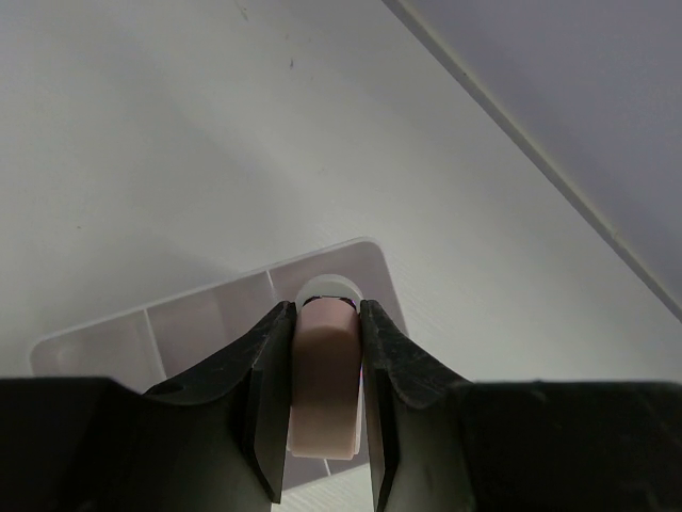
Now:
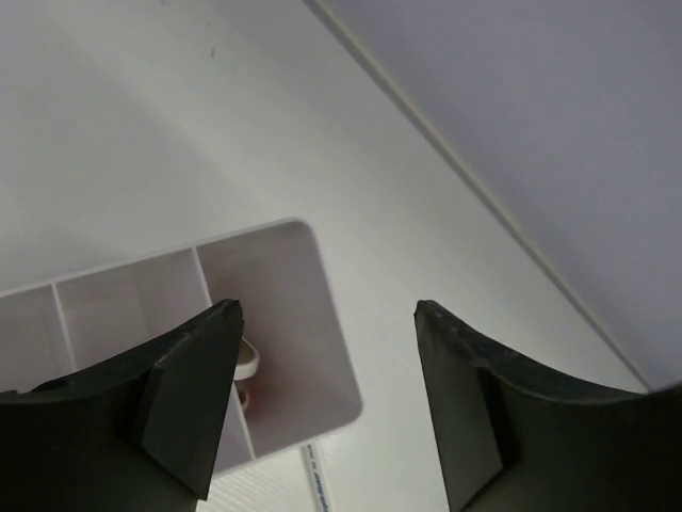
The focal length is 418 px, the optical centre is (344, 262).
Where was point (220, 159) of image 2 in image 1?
[296, 169]
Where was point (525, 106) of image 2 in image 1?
[627, 94]
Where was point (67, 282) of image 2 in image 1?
[156, 304]
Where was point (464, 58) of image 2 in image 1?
[554, 45]
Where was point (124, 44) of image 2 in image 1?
[208, 62]
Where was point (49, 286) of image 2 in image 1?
[141, 311]
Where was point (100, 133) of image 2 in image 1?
[187, 150]
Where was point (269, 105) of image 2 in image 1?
[344, 111]
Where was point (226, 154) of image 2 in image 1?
[302, 163]
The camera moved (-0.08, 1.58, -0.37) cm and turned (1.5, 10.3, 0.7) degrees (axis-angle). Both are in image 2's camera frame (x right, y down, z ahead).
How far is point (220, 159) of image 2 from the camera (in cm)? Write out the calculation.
Match in image 1: (296, 169)
Lens distortion: small
Corrected for the turn = (296, 169) rotated by (-1.5, -10.3, -0.7) degrees = (217, 178)
Parallax in y = 178 - 159 = 19 px
Pixels from centre = 178 - 262 = -84 px
Depth = (focal length * move down - pixels from centre * move ahead) / parallax = (418 * 1.58 - (-84) * (-0.37)) / 19 = (660.44 - 31.08) / 19 = 629.36 / 19 = 33.1 cm
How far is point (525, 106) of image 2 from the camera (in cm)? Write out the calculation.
Match in image 1: (627, 94)
Lens distortion: small
Corrected for the turn = (627, 94) rotated by (-1.5, -10.3, -0.7) degrees = (525, 119)
Parallax in y = 119 - 106 = 13 px
Pixels from centre = 119 - 262 = -143 px
Depth = (focal length * move down - pixels from centre * move ahead) / parallax = (418 * 1.58 - (-143) * (-0.37)) / 13 = (660.44 - 52.91) / 13 = 607.53 / 13 = 46.7 cm
